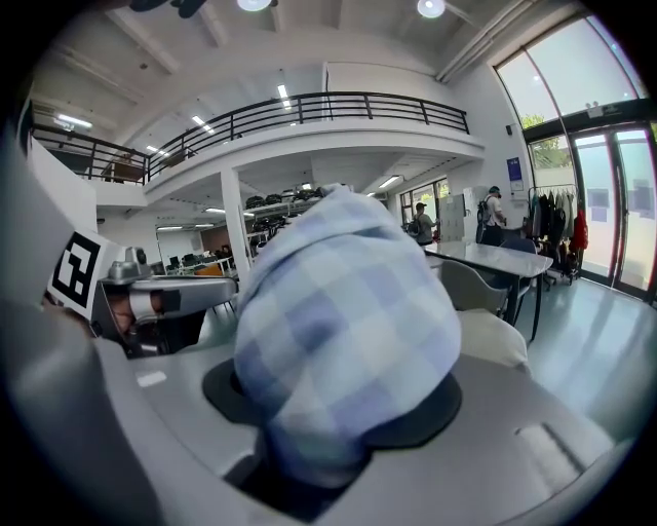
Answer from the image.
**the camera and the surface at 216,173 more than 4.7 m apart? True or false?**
false

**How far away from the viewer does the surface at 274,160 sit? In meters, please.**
About 2.28 m from the camera.

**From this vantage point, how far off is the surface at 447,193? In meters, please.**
Looks like 4.14 m.

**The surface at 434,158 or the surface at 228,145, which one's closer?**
That's the surface at 228,145.

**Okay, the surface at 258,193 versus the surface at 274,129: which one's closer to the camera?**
The surface at 274,129 is the nearer one.

